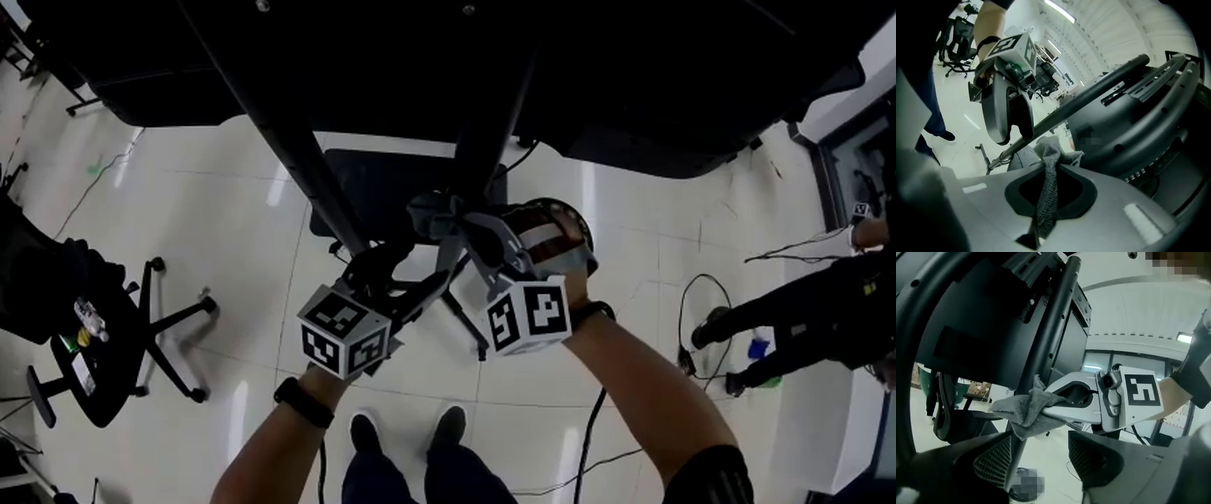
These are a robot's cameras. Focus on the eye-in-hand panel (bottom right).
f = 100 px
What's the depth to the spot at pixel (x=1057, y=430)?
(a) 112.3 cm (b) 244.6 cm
(b)
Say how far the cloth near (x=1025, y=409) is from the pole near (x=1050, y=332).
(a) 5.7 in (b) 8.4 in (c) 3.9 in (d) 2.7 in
(a)
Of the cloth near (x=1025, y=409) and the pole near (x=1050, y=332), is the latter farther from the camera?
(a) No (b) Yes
(b)
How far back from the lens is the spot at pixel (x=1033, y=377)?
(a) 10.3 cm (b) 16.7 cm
(b)
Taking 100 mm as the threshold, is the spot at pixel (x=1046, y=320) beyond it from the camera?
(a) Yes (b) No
(a)
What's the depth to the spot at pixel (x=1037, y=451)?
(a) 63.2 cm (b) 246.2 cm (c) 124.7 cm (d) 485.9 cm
(c)
